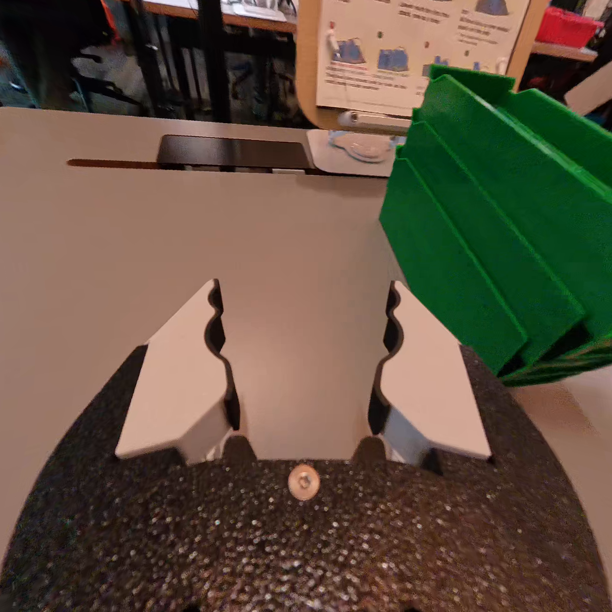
Question: I'd like to know which is nearer the camera: the point at column 58, row 100 or the point at column 102, row 96.
Answer: The point at column 58, row 100.

Question: The point at column 103, row 88 vs the point at column 247, row 228, which is nearer the lens?
Answer: The point at column 247, row 228.

Question: how far is it the point at column 11, row 139 to the point at column 247, row 228
Answer in centimeters.
Answer: 40.0 centimetres.

